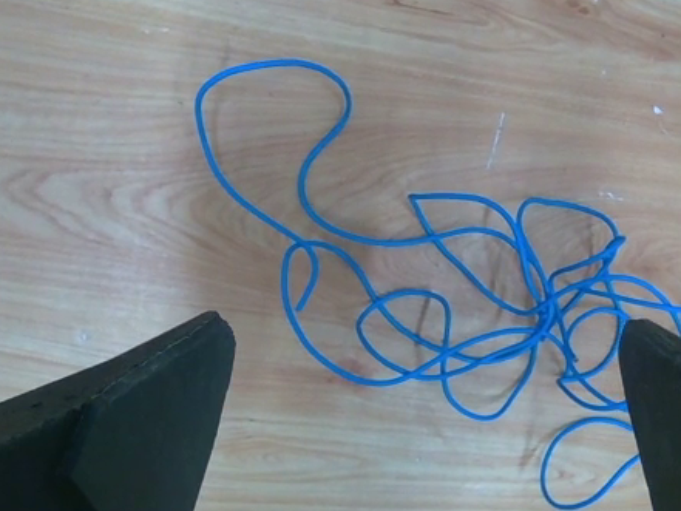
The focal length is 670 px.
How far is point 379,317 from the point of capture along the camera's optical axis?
0.254 metres

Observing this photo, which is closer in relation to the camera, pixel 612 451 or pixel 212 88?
pixel 212 88

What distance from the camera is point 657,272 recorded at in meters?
0.265

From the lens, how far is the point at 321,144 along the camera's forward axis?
0.243 meters

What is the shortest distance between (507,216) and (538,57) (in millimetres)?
63

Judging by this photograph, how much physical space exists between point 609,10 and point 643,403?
0.182m

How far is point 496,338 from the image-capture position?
0.260m

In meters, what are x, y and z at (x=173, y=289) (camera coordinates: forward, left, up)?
(0.244, 0.057, -0.012)

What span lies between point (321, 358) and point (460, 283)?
6.0 centimetres

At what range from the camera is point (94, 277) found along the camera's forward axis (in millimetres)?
241

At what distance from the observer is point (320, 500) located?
0.854ft

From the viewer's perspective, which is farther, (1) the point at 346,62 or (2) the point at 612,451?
(2) the point at 612,451

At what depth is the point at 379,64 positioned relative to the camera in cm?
24.2

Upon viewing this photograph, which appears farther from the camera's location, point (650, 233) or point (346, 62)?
point (650, 233)

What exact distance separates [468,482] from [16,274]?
18.3cm

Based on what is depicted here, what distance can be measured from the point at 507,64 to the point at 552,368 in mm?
123

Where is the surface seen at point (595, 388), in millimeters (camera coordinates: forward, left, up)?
(268, -107, -56)

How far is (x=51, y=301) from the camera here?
0.240 meters

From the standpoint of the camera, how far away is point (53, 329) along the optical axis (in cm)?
24.1

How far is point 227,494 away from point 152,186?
0.116 meters

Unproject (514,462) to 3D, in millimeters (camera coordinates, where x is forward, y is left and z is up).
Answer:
(268, -72, -85)
